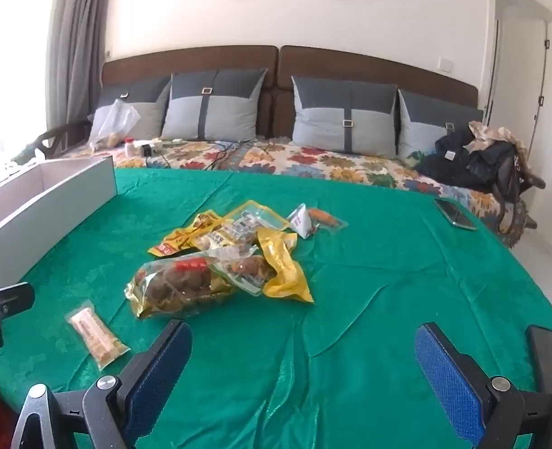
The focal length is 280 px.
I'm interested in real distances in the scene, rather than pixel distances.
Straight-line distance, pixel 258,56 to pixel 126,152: 3.0 ft.
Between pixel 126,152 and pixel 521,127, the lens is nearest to pixel 126,152.
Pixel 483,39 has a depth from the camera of 3.9 ft.
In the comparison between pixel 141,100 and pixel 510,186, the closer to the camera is pixel 510,186.
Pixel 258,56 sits 4.7 ft from the camera.
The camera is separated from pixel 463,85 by 4.4 ft.
